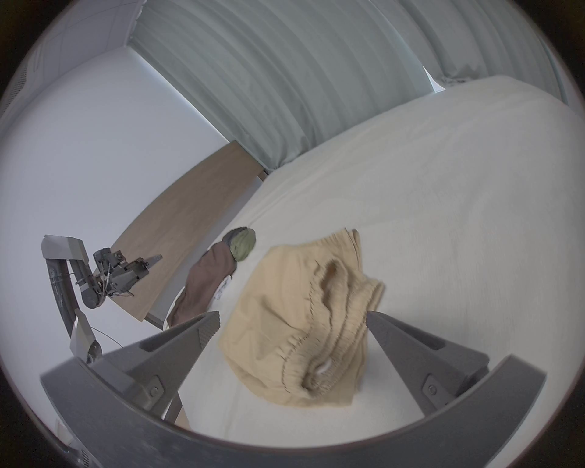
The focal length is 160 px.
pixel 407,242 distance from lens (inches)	7.1
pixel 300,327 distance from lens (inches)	7.7
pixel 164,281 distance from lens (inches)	29.1
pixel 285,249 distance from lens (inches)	12.1
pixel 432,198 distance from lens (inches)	7.5
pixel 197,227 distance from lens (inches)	37.3
